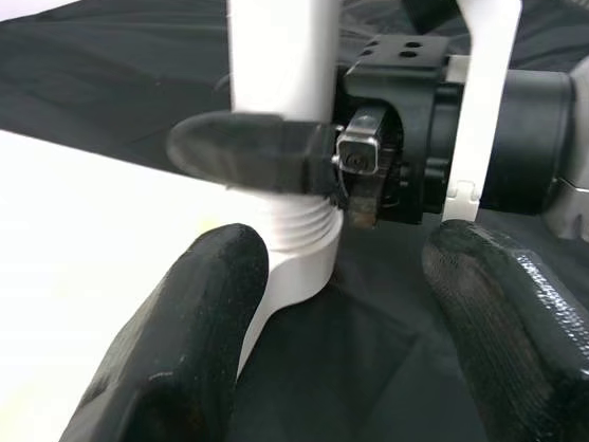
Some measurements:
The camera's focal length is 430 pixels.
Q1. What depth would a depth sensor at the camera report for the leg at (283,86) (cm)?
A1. 12.8

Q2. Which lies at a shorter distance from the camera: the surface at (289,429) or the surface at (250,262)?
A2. surface at (250,262)

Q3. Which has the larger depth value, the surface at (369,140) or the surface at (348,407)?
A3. surface at (348,407)

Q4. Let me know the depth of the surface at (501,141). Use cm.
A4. 11.9

